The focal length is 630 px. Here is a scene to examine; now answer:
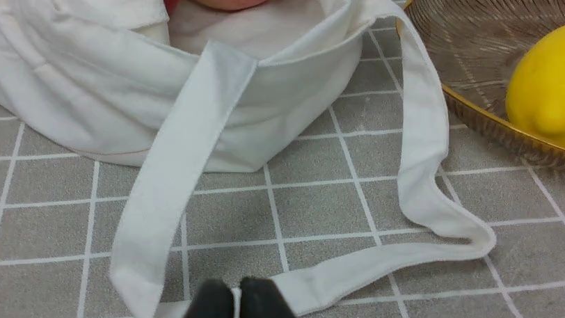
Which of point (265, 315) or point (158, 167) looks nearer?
point (265, 315)

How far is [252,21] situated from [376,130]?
0.140 m

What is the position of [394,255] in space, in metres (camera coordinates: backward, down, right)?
(-0.305, 0.046, 0.053)

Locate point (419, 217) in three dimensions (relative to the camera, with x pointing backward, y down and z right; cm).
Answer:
(-32.6, 3.0, 6.9)

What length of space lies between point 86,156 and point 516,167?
242mm

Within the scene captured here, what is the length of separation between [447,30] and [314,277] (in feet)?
0.786

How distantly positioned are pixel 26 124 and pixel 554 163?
0.295 m

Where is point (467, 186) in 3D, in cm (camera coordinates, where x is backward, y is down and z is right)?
(-34.9, 1.5, 9.8)

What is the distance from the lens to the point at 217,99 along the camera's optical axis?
25.8 cm

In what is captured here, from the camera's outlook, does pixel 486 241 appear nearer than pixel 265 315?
No

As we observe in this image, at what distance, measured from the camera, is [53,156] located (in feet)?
1.160

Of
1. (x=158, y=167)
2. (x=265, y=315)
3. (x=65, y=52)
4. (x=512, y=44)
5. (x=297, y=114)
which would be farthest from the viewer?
(x=512, y=44)

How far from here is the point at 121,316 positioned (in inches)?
10.81

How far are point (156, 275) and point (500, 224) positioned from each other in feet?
0.585

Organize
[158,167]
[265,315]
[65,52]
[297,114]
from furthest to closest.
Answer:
[297,114] → [65,52] → [158,167] → [265,315]

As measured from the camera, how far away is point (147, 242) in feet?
0.825

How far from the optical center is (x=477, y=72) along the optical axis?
0.431 metres

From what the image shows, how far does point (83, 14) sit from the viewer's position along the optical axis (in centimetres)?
30.1

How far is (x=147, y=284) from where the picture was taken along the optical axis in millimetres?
254

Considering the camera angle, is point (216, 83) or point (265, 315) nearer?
point (265, 315)

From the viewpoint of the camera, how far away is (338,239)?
12.43 inches

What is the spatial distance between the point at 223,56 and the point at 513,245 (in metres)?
0.170

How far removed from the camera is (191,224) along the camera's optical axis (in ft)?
1.044
